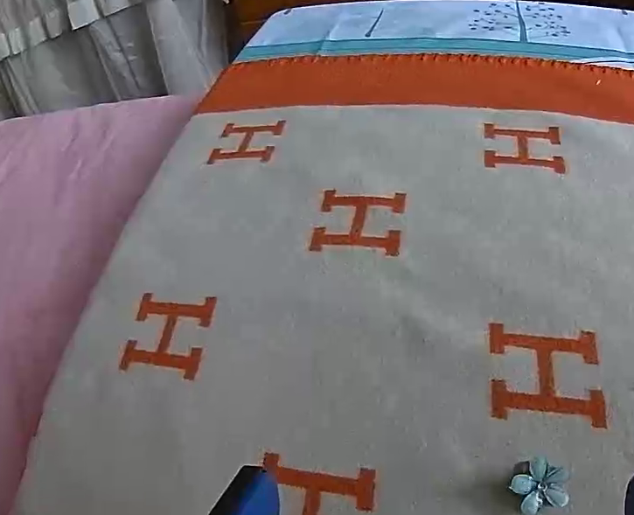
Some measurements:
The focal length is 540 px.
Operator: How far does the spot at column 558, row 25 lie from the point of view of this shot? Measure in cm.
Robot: Approximately 39.6 cm.
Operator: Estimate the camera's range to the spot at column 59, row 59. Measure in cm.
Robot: 126.3 cm from the camera.
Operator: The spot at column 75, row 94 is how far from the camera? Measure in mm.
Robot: Around 1339 mm.
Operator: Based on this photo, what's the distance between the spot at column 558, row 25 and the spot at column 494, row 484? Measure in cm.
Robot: My estimate is 38.7 cm.
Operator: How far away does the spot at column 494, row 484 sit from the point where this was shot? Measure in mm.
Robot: 169 mm or so.
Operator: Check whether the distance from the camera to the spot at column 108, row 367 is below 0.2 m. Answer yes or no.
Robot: No
